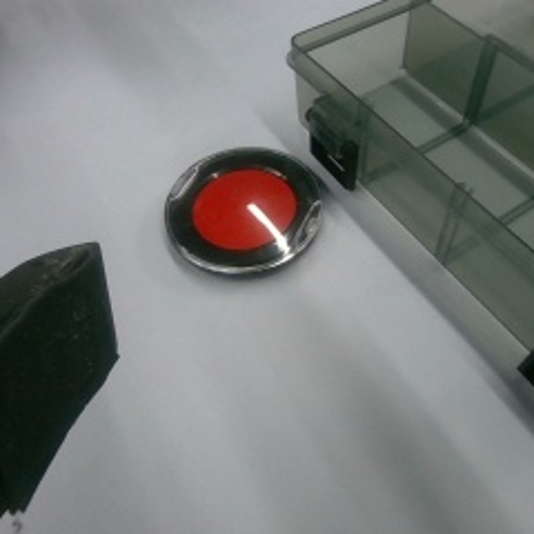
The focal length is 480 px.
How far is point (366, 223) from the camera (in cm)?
18.9
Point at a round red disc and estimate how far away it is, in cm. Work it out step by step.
Location: (243, 205)
Edge pixels: (192, 210), (294, 210)
Apparent size = 294 - 192 = 102 px
True size: about 4.0 cm
Distance from the camera = focal length * true size / apparent size = 480 * 4.0 / 102 = 18.8 cm
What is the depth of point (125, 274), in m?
0.18
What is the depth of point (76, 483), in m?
0.14
